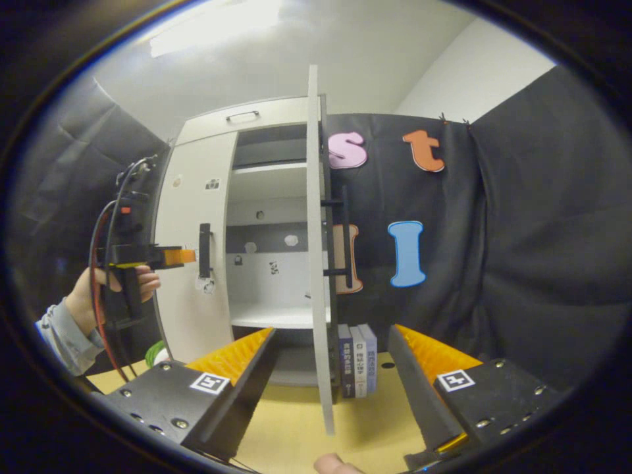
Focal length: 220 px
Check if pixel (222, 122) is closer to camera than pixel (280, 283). Yes.
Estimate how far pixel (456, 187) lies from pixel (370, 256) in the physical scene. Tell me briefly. Pixel (370, 256) and pixel (456, 187) are 39.1 centimetres apart.
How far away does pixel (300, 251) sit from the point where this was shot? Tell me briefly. The distance between the lens and pixel (300, 251) is 56.4 centimetres.
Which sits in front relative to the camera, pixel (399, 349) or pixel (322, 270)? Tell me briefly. Pixel (399, 349) and pixel (322, 270) differ in depth, and the closer of them is pixel (399, 349).
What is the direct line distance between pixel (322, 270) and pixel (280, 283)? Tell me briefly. The direct distance between pixel (322, 270) and pixel (280, 283) works out to 41.9 centimetres.
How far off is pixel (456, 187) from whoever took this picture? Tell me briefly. The z-distance from the camera to pixel (456, 187) is 54.9 centimetres.
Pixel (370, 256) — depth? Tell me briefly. In this image, the depth of pixel (370, 256) is roughly 52.2 centimetres.
